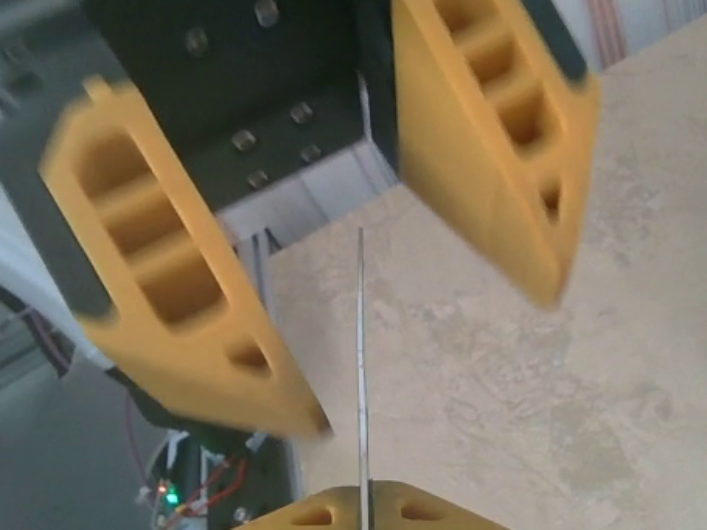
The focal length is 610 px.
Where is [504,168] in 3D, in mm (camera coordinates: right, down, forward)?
(26, -16, 105)

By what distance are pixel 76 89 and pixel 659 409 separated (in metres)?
0.378

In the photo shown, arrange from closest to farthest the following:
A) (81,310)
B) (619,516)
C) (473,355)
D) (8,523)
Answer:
(81,310)
(619,516)
(473,355)
(8,523)

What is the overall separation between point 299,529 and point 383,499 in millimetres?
14

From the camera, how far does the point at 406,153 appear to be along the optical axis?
0.148m

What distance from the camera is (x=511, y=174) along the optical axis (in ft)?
0.345

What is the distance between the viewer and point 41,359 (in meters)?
0.819

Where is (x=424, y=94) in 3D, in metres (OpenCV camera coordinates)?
(0.014, -0.034, 0.122)

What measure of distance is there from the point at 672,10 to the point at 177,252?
801 millimetres

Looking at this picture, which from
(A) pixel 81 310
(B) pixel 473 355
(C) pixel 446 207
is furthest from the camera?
(B) pixel 473 355

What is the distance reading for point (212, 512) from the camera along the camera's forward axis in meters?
0.471

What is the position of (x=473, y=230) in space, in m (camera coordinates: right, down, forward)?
(0.025, -0.007, 0.130)

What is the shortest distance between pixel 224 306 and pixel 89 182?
0.098 ft

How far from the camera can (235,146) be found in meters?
0.152

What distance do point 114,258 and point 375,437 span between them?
0.393m

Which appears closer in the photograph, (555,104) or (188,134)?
(555,104)

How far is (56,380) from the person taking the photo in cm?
76.0

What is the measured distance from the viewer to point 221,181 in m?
0.157

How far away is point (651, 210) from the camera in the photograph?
49.6cm

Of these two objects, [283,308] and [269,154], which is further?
[283,308]

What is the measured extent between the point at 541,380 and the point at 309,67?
0.343m

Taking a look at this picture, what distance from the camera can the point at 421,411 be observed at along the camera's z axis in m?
0.460

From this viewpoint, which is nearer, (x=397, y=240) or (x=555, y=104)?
(x=555, y=104)
